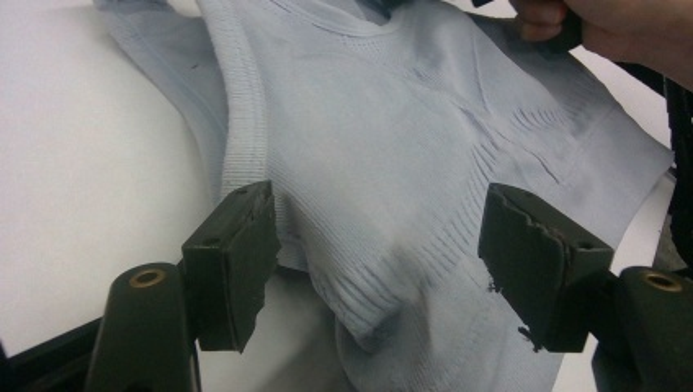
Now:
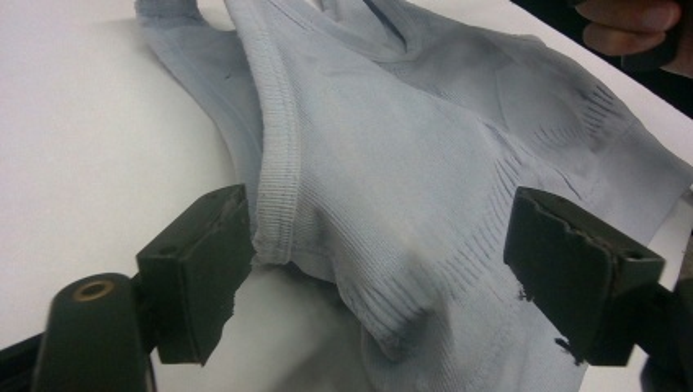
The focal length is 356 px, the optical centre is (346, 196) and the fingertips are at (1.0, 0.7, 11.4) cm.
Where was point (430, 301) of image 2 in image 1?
[404, 288]
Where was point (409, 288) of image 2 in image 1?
[382, 275]
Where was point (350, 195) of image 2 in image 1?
[320, 180]
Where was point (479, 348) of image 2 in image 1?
[456, 335]
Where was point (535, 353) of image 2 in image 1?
[512, 338]
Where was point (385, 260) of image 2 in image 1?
[356, 247]
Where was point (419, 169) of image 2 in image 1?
[395, 156]
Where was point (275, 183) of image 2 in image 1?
[240, 169]
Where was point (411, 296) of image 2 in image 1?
[383, 284]
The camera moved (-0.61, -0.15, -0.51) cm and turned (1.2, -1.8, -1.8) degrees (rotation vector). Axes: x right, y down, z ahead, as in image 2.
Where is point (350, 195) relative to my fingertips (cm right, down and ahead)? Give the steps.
Same point in image 1: (320, 180)
Lens distortion: small
With the camera's turn undone = (320, 180) rotated by (-1.2, 1.8, 1.8) degrees = (332, 187)
Disparity in x = 332 − 350 = -18 px
Pixels from centre = 332 − 346 = -14 px
Depth = (focal length × move right − pixels from centre × move ahead) ÷ disparity = (356 × (-0.61) − (-14) × (-0.51)) ÷ (-18) = (-217.16 − 7.14) ÷ (-18) = -224.3 ÷ (-18) = 12.5 cm
Right of the camera = (x − centre x) × depth ÷ focal length = (350 − 346) × 12.5 ÷ 356 = 0.1 cm
Down from the camera = (y − centre y) × depth ÷ focal length = (195 − 196) × 12.5 ÷ 356 = 0.0 cm
From the fingertips = (right, down, depth) − fingertips = (0.1, 0.0, 12.5) − (1.0, 0.7, 11.4) = (-0.9, -0.7, 1.1) cm
Is that point where the fingertips would close? maybe
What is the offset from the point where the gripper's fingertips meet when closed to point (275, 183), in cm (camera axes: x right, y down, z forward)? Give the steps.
Same point in image 1: (240, 169)
Lens distortion: small
With the camera's turn undone = (240, 169) rotated by (-1.2, 1.8, 1.8) degrees = (253, 174)
Disparity in x = 253 − 275 = -22 px
Pixels from centre = 253 − 346 = -93 px
Depth = (focal length × move right − pixels from centre × move ahead) ÷ disparity = (356 × (-0.61) − (-93) × (-0.51)) ÷ (-22) = (-217.16 − 47.43) ÷ (-22) = -264.59 ÷ (-22) = 12.0 cm
Right of the camera = (x − centre x) × depth ÷ focal length = (275 − 346) × 12.0 ÷ 356 = -2.4 cm
Down from the camera = (y − centre y) × depth ÷ focal length = (183 − 196) × 12.0 ÷ 356 = -0.4 cm
From the fingertips = (right, down, depth) − fingertips = (-2.4, -0.4, 12.0) − (1.0, 0.7, 11.4) = (-3.4, -1.1, 0.6) cm
Is that point where the fingertips would close? maybe
